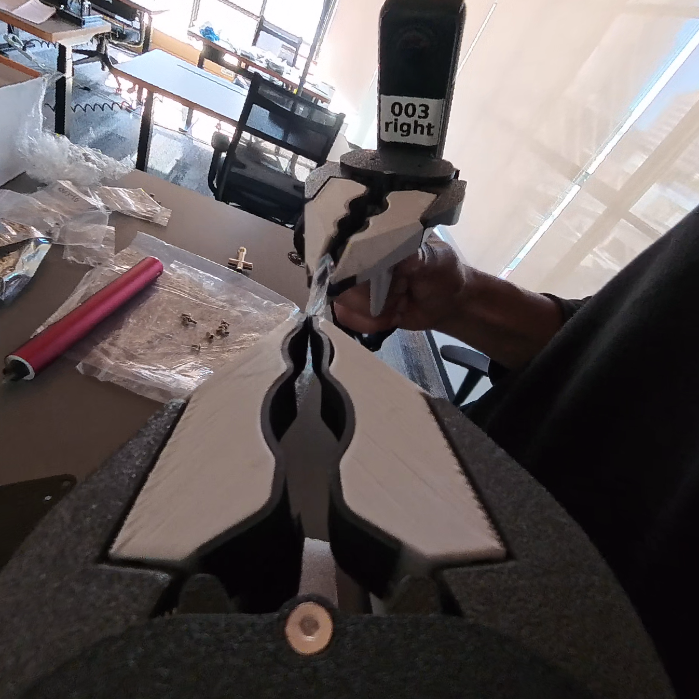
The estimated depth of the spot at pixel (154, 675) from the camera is 45 millimeters.
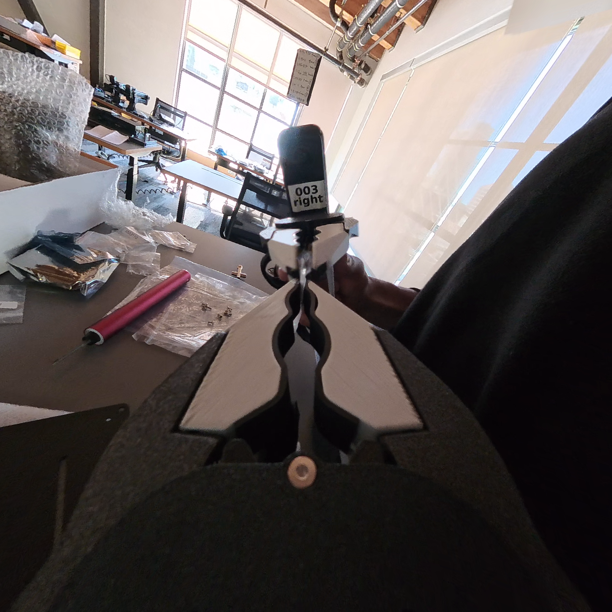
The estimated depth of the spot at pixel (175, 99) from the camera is 4946 millimeters.
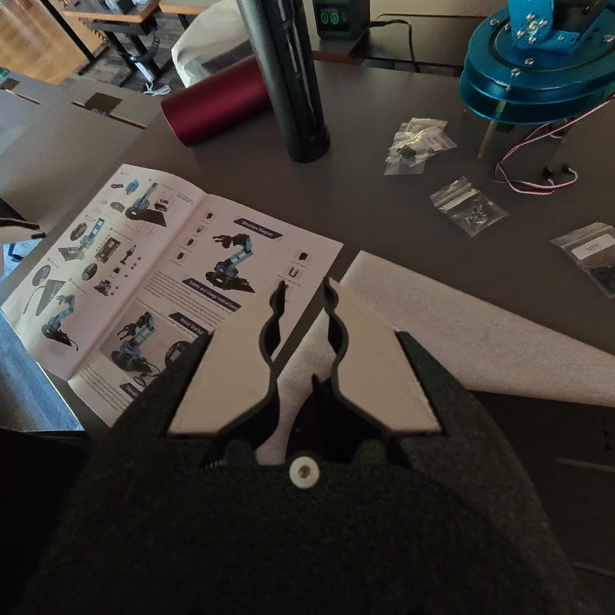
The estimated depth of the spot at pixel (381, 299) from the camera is 240 millimeters.
